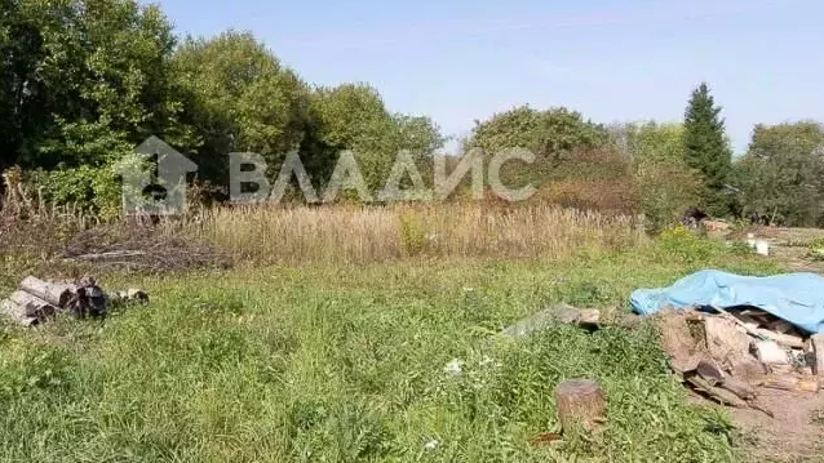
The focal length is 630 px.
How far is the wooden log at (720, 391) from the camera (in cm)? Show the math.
Edges: (684, 375), (748, 406)
True span ≈ 40.4 cm
Span in pixels = √((748 − 684)² + (406 − 375)²) = 71 px
Distance = focal length × true span / span in pixels = 630 × 40.4 / 71 = 358.5 cm
